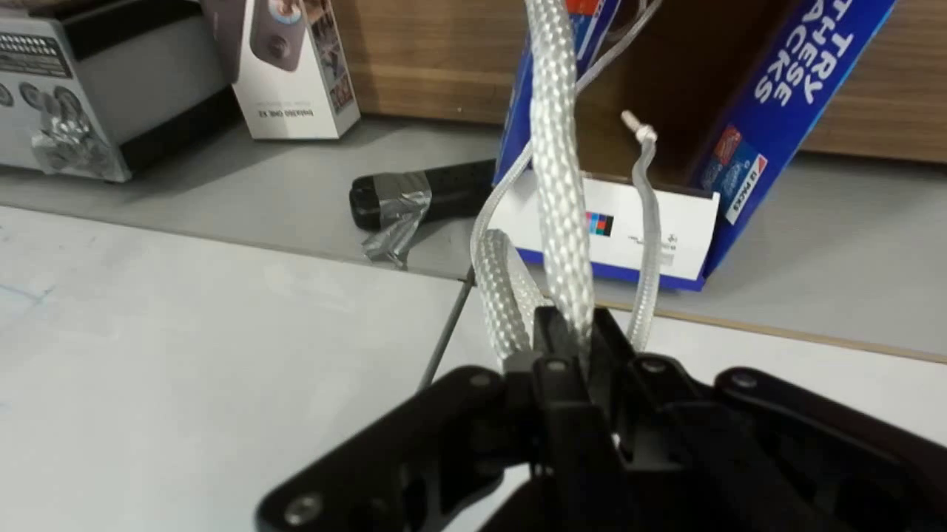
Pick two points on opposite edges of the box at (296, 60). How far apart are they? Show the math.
True size ≈ 12.6 cm
Edge pixels: (229, 79), (342, 49)
Size in pixels = √((342 − 229)² + (79 − 49)²) = 117 px
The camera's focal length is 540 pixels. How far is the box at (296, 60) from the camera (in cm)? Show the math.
Distance from the camera = focal length × true size ÷ size in pixels = 540 × 12.6 ÷ 117 = 58.2 cm
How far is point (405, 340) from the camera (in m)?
0.38
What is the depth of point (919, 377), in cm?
35.2
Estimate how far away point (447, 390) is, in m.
0.12
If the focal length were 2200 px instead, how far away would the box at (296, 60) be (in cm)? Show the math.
Distance from the camera = focal length × true size ÷ size in pixels = 2200 × 12.6 ÷ 117 = 236.9 cm
